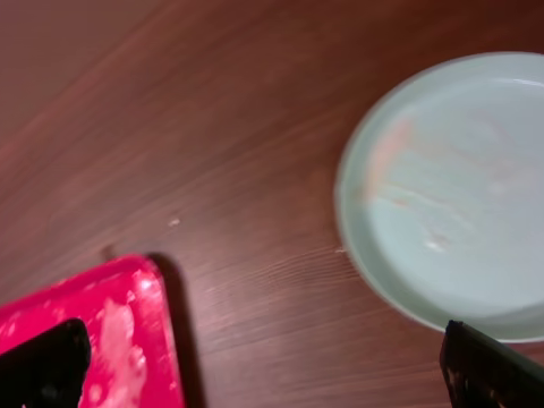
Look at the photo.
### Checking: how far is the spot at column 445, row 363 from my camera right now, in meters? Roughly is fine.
about 0.09 meters

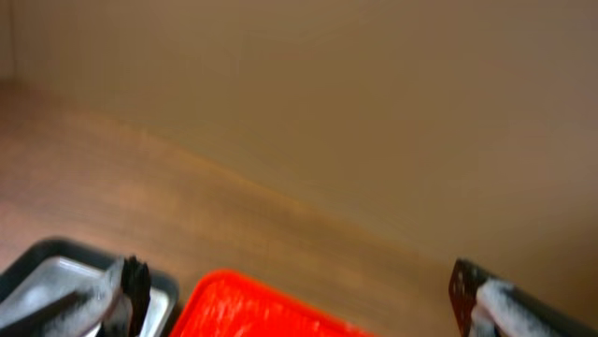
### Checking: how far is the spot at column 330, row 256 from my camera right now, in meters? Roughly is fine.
about 0.61 meters

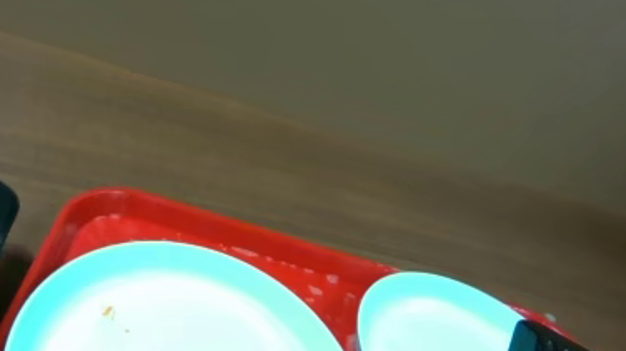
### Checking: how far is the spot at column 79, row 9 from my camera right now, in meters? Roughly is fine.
about 0.52 meters

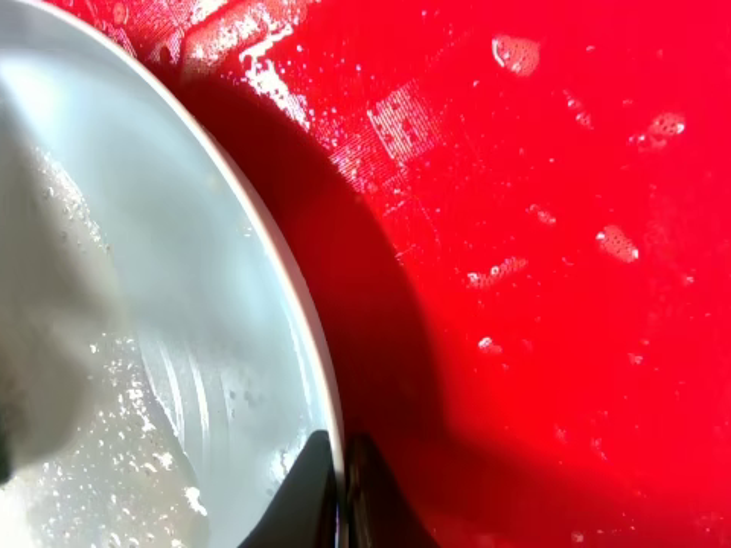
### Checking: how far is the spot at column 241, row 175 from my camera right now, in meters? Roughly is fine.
about 0.09 meters

